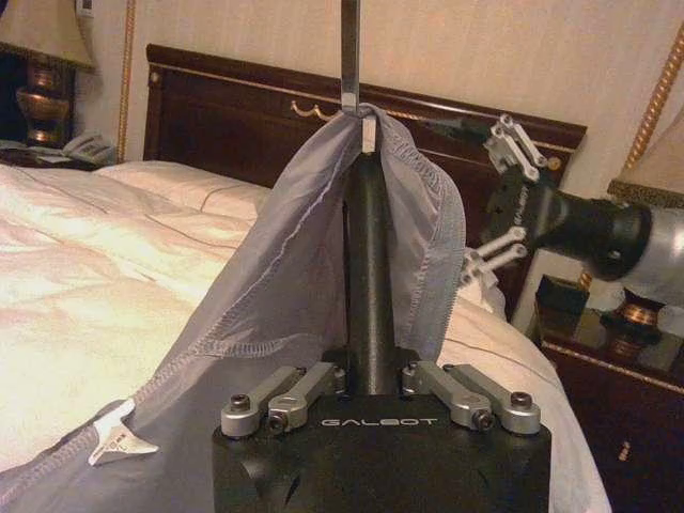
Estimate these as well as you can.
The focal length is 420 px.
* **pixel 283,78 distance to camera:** 1.8m
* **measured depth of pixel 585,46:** 1.5m
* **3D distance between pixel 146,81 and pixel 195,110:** 0.4m
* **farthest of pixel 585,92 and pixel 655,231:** pixel 585,92
